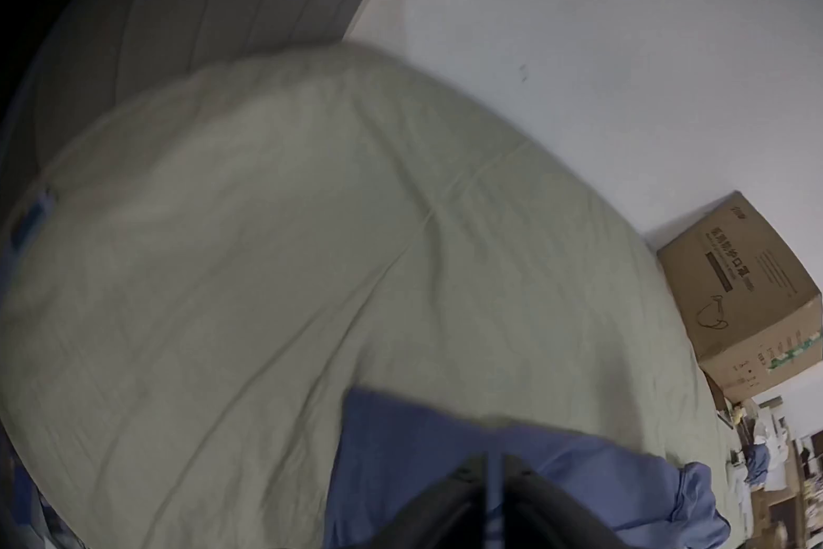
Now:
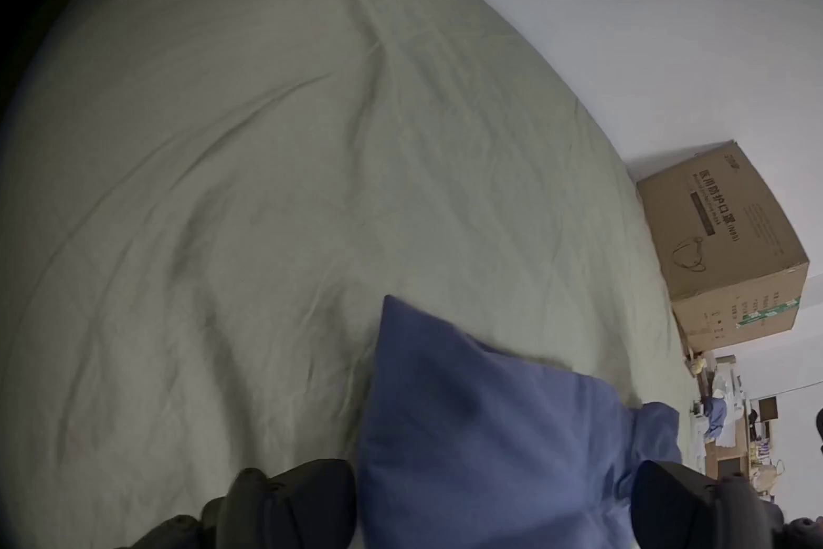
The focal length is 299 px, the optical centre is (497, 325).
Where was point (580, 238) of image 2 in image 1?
[600, 334]
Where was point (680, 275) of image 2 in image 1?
[706, 335]
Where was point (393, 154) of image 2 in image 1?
[459, 307]
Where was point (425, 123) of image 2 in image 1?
[474, 273]
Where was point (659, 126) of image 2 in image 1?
[666, 197]
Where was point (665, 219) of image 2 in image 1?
[686, 283]
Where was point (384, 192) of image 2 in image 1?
[459, 340]
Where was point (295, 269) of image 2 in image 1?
[417, 400]
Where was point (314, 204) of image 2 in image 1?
[420, 356]
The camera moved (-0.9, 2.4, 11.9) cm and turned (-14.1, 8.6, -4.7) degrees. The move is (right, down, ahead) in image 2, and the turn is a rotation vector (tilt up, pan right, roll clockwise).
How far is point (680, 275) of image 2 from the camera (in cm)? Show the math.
In image 1: (706, 335)
Lens distortion: too large to triangulate
Depth ≈ 87.2 cm
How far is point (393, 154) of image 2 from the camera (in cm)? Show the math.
In image 1: (459, 307)
Lens distortion: too large to triangulate
Depth ≈ 19.6 cm
